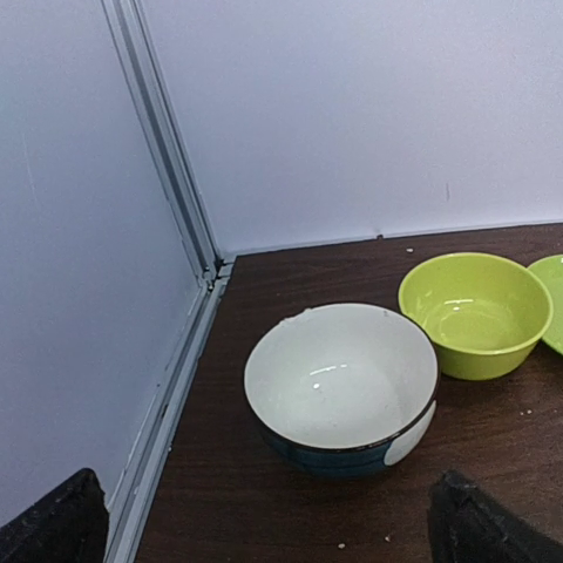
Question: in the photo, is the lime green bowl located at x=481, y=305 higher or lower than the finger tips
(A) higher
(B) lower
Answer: (A)

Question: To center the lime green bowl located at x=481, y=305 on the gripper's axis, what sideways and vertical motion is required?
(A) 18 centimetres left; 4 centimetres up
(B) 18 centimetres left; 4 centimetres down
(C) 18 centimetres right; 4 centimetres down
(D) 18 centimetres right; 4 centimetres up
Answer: (C)

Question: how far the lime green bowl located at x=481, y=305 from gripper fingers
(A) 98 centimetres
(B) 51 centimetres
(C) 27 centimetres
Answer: (C)

